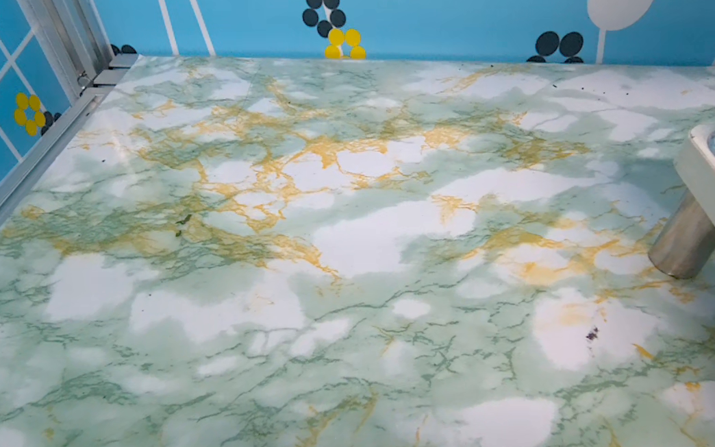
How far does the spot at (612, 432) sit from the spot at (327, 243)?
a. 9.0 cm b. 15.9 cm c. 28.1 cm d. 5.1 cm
b
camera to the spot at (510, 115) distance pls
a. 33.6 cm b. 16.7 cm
a
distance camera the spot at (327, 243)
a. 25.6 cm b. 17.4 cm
a
